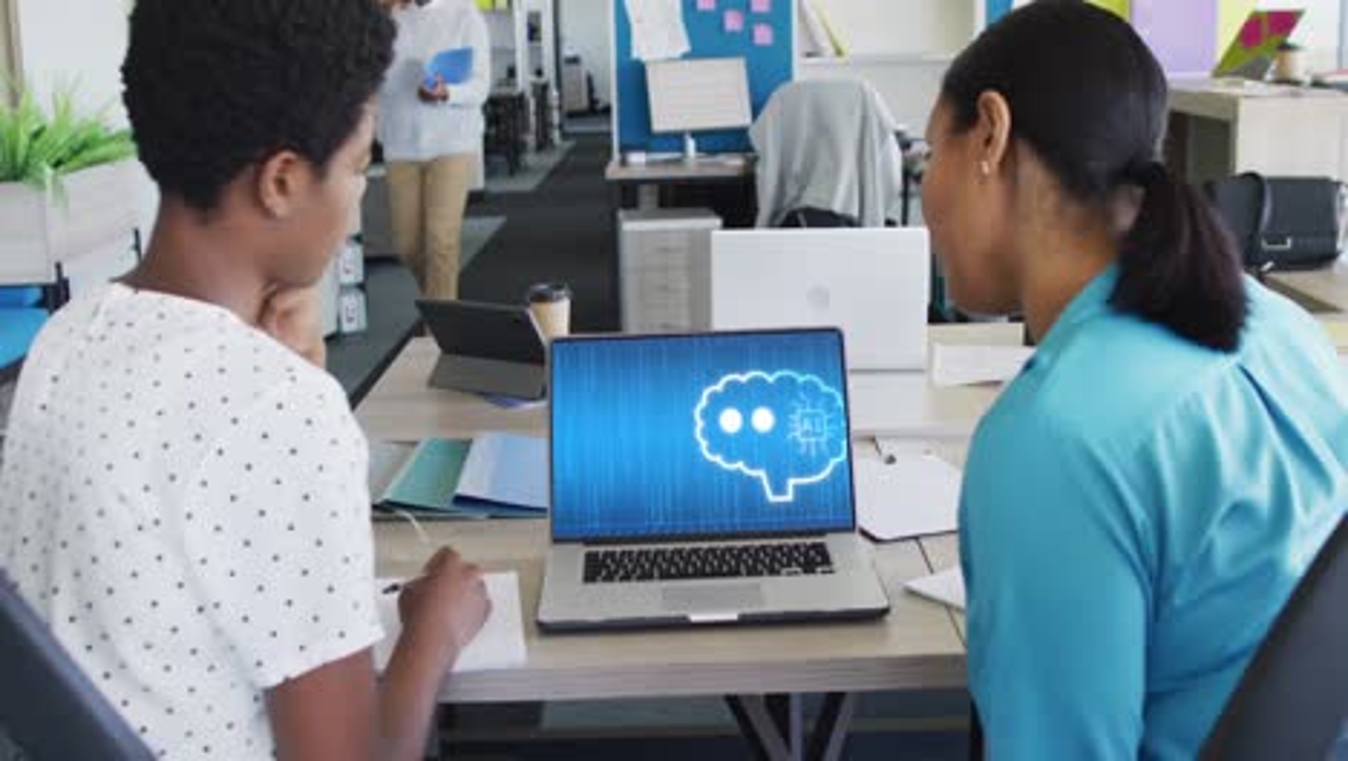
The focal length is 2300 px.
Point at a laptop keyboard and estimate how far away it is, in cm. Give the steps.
Location: (707, 563)
Opposite edges: (586, 569), (828, 557)
Size in pixels = sqrt((828 - 586)^2 + (569 - 557)^2) = 242 px
Actual size: about 27.5 cm
Depth = focal length * actual size / size in pixels = 2300 * 27.5 / 242 = 261.4 cm
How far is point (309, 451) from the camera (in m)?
2.204
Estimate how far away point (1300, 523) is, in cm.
224.8
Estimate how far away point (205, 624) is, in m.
2.209
